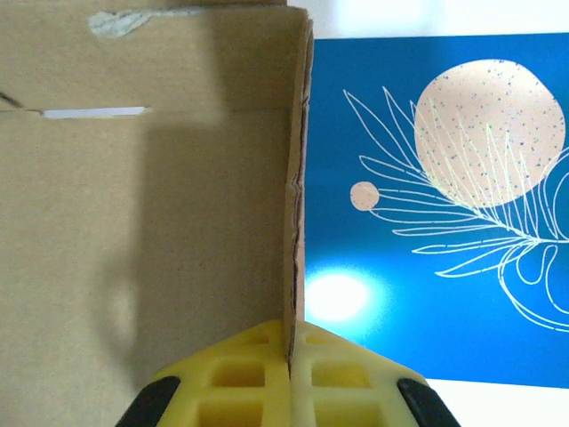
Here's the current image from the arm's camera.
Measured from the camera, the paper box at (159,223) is thirteen centimetres away.
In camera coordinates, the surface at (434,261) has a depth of forty-three centimetres.
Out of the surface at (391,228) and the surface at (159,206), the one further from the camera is the surface at (391,228).
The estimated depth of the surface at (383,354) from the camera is forty-four centimetres.
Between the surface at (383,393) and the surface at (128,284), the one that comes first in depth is the surface at (383,393).
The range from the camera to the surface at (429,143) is forty-two centimetres.
